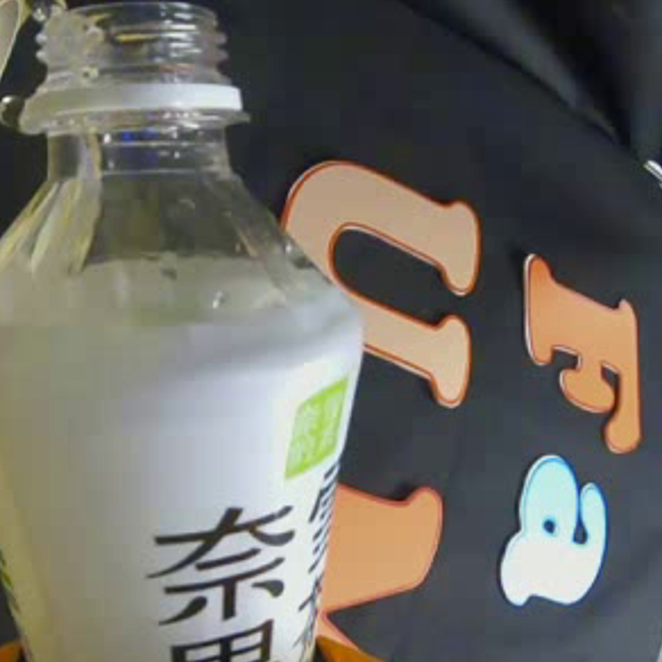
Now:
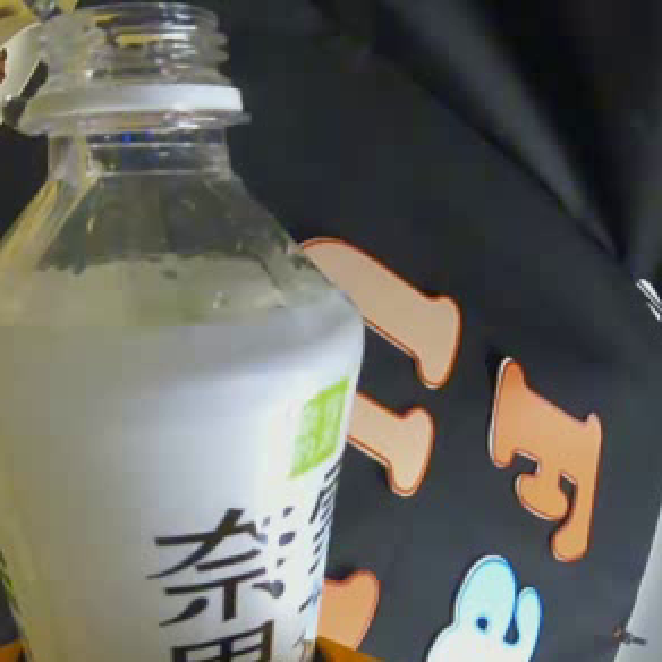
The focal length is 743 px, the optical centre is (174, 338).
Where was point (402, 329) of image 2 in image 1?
[421, 240]
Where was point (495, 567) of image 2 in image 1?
[553, 467]
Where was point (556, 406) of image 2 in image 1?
[586, 298]
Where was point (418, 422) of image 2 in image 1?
[452, 331]
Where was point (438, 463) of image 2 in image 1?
[479, 369]
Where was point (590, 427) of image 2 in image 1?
[623, 314]
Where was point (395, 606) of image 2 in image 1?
[459, 520]
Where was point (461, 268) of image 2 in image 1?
[468, 173]
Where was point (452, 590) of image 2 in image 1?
[514, 495]
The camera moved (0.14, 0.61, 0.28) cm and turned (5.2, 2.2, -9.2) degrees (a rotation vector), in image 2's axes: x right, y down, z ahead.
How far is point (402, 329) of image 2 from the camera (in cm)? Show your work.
Match in image 1: (421, 240)
Lens distortion: too large to triangulate
Depth: about 85.4 cm
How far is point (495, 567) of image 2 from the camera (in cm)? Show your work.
Match in image 1: (553, 467)
Lens distortion: too large to triangulate
Depth: about 84.7 cm
